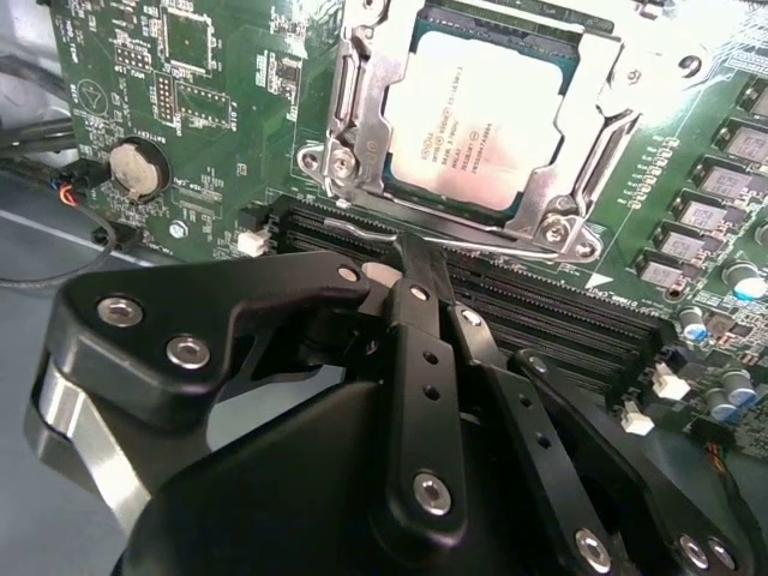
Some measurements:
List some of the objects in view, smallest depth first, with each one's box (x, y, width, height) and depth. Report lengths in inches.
- silver CPU processor: [296, 0, 414, 263], 5.3 in
- green motherboard: [52, 0, 716, 457], 6.1 in
- black cable: [0, 205, 118, 84], 7.3 in
- black cable: [0, 54, 68, 47], 7.5 in
- black cable: [0, 118, 73, 30], 7.7 in
- black cable: [0, 133, 77, 25], 7.8 in

